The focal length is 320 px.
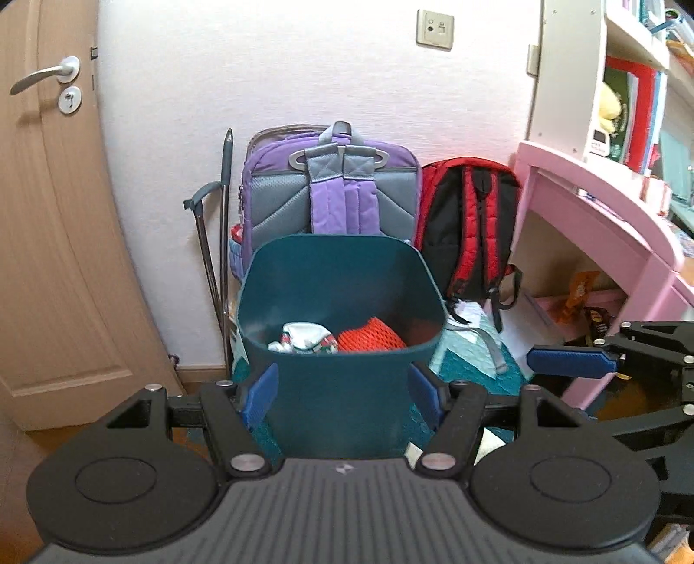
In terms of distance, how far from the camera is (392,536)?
0.129 ft

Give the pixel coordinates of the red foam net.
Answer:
(371,341)

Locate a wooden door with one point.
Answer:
(52,217)

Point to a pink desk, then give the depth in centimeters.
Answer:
(607, 217), 45.2 centimeters

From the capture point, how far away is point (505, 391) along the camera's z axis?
1.910 ft

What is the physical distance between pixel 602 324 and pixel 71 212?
1.49 metres

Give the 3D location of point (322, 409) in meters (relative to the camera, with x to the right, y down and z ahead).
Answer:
(-0.024, 0.138, 0.351)

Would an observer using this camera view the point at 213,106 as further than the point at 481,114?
No

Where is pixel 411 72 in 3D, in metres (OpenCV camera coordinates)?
(0.142, -0.449, 0.558)

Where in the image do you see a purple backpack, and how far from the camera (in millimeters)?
(334, 195), 476 millimeters

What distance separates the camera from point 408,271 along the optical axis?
0.46 m

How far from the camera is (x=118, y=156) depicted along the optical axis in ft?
1.78

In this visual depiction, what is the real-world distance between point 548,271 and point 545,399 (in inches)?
42.69

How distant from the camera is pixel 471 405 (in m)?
0.09

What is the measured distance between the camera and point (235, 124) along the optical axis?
57.6cm

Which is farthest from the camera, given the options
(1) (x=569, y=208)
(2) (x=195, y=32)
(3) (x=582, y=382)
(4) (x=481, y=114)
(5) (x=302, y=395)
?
(4) (x=481, y=114)

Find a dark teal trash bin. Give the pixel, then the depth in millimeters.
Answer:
(343,391), 325 millimeters

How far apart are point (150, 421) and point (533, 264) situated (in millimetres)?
1085

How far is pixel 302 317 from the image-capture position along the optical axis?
0.53 m

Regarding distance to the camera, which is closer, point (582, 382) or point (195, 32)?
point (195, 32)

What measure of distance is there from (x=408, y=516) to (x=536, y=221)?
987 millimetres

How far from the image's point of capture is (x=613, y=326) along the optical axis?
1.419 ft

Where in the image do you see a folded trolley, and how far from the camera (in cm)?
(224, 244), 66.8 cm
